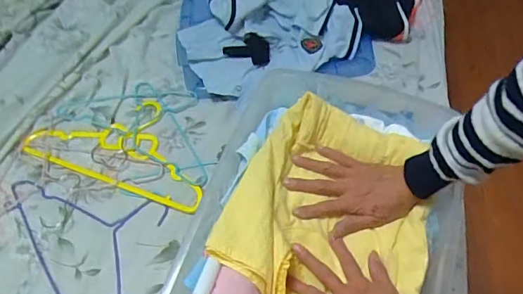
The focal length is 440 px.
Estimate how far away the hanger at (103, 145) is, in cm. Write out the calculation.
Edges: (29, 134), (202, 200)
Actual size ≈ 36.2 cm
Size in pixels = √((202 − 29)² + (200 − 134)²) = 185 px
Depth = focal length × actual size / size in pixels = 440 × 36.2 / 185 = 86.1 cm
